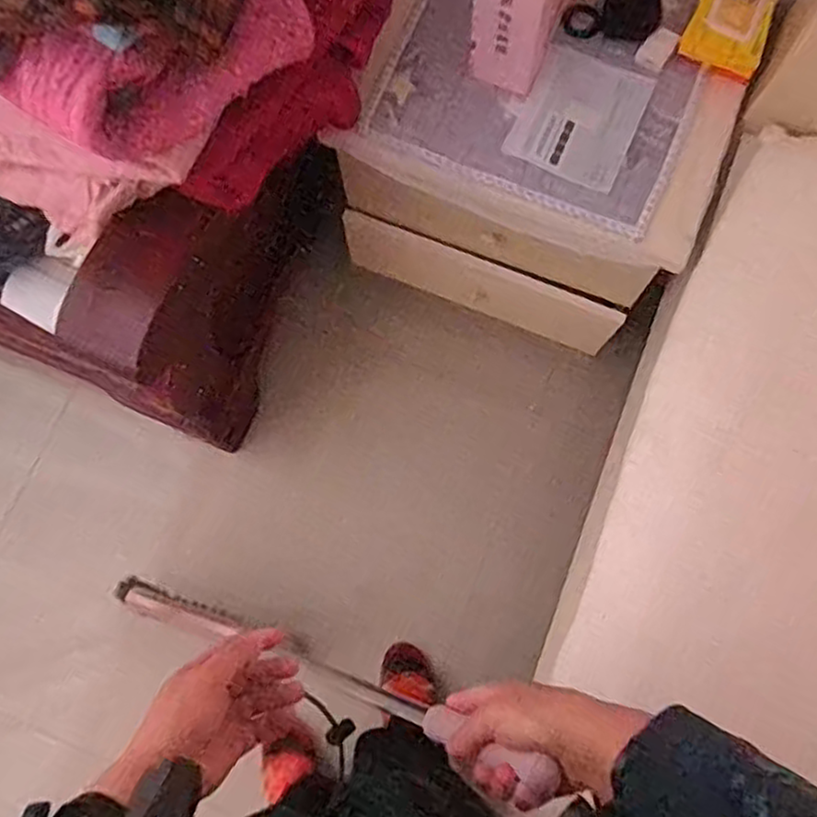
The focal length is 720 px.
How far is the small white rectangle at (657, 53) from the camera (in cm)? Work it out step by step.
Edge pixels: (672, 30), (643, 68)
Actual size ≈ 6.2 cm
Apparent size = √((672 − 643)² + (68 − 30)²) = 48 px
Distance from the camera = focal length × actual size / apparent size = 720 × 6.2 / 48 = 93.0 cm
